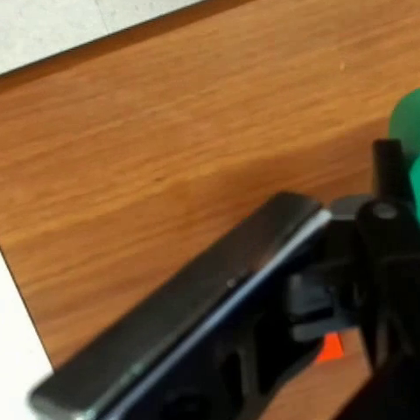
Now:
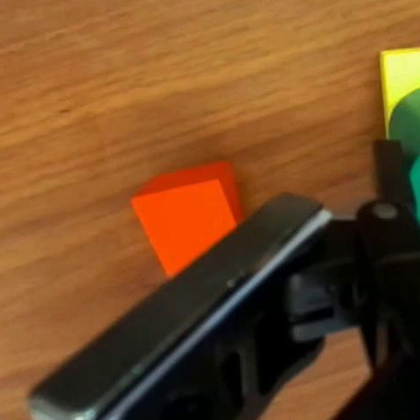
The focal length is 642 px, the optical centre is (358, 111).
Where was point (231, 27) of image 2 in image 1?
[306, 100]
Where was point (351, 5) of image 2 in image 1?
[413, 78]
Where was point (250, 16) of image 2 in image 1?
[323, 90]
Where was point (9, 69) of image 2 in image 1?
[110, 143]
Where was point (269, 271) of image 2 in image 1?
on the gripper
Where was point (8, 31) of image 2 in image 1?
[109, 110]
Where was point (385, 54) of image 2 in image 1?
out of view
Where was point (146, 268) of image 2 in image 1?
hidden
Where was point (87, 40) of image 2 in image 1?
[178, 116]
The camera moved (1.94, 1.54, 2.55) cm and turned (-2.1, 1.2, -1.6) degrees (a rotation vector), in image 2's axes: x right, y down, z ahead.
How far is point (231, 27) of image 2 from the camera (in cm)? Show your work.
Same point in image 1: (306, 100)
Lens distortion: small
Without the rotation = (306, 100) rotated by (2.1, -1.2, 1.6) degrees = (293, 75)
Parallax in x = 293 − 231 = 62 px
Pixels from centre = 293 − 358 = -65 px
Depth = (focal length × move right − pixels from centre × move ahead) / parallax = (642 × 1.94 − (-65) × 2.55) / 62 = (1245.48 − (-165.75)) / 62 = 1411.23 / 62 = 22.8 cm
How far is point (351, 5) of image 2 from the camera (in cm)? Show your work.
Same point in image 1: (413, 78)
Lens distortion: small
Without the rotation = (413, 78) rotated by (2.1, -1.2, 1.6) degrees = (401, 56)
Parallax in y = 56 − 5 = 51 px
Pixels from centre = 56 − 111 = -55 px
Depth = (focal length × move down − pixels from centre × move ahead) / parallax = (642 × 1.54 − (-55) × 2.55) / 51 = (988.68 − (-140.25)) / 51 = 1128.93 / 51 = 22.1 cm
